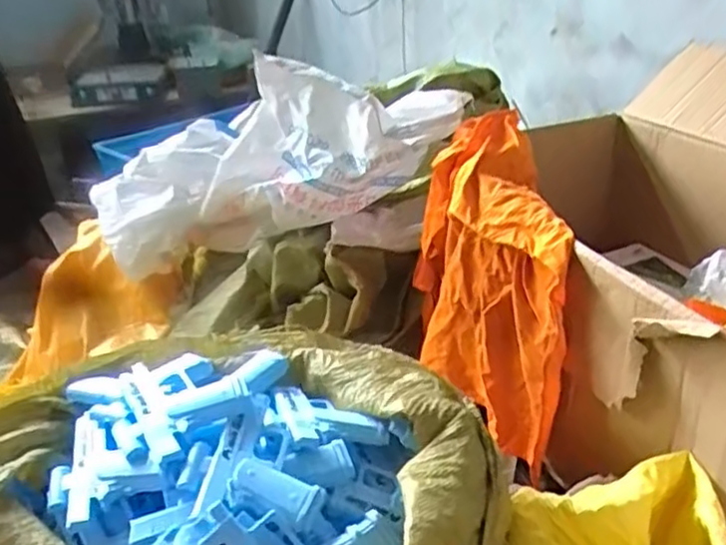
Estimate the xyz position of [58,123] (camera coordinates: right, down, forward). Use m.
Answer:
(-1.146, -0.561, 2.567)

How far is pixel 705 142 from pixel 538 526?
2.397 feet

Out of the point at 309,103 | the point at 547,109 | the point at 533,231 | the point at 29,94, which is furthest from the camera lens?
the point at 29,94

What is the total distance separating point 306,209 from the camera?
47.83 inches

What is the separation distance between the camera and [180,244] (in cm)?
137.3

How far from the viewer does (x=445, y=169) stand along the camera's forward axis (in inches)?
40.93

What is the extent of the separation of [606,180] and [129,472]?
39.79 inches

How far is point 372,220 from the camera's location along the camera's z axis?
1311 millimetres

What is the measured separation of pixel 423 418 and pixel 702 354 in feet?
0.992

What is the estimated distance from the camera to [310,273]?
122.5 cm

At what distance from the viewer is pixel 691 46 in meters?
1.183

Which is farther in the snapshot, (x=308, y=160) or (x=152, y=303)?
(x=152, y=303)

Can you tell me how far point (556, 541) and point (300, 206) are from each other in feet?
2.277

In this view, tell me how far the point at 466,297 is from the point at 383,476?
40.8cm

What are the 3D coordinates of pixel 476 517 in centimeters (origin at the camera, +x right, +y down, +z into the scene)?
(10.3, 22.3, 62.1)

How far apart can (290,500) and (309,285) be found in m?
0.674

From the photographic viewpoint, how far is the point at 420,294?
4.002 ft

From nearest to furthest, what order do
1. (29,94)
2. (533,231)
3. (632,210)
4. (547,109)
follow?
(533,231) < (632,210) < (547,109) < (29,94)

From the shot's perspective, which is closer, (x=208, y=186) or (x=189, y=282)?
(x=208, y=186)

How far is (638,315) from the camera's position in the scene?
0.771 meters

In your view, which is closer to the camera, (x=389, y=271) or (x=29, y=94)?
(x=389, y=271)

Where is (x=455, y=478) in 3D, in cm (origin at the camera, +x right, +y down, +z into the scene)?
(8.2, 18.3, 60.5)

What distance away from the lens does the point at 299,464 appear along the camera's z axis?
65.4 centimetres
